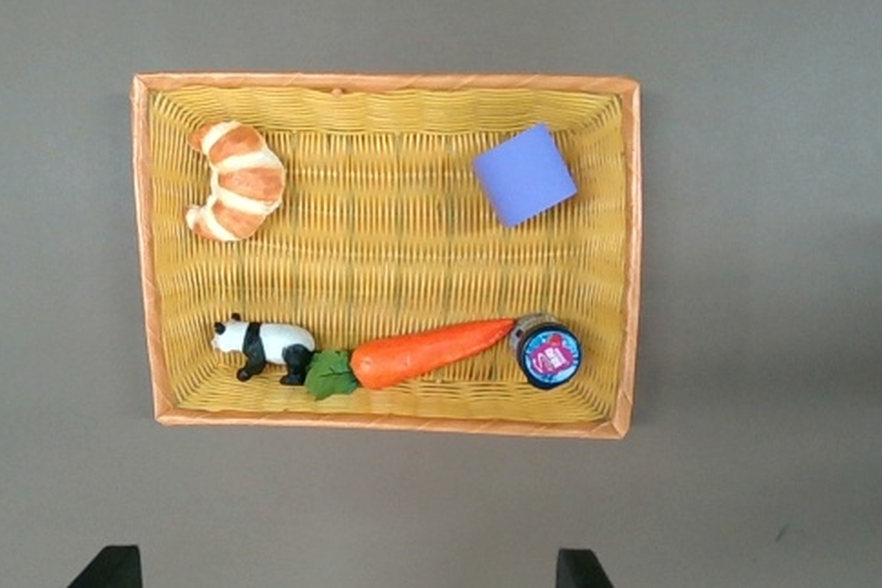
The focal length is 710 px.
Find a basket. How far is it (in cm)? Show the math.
Location: (384, 243)
Edges: (141, 253), (639, 256)
Apparent size = √((639 - 141)² + (256 - 253)²) = 498 px
Real size ≈ 40.0 cm
Depth = focal length · real size / apparent size = 710 · 40.0 / 498 = 57.0 cm
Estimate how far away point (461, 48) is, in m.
0.590
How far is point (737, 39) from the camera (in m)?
0.577
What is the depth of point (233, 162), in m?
0.564
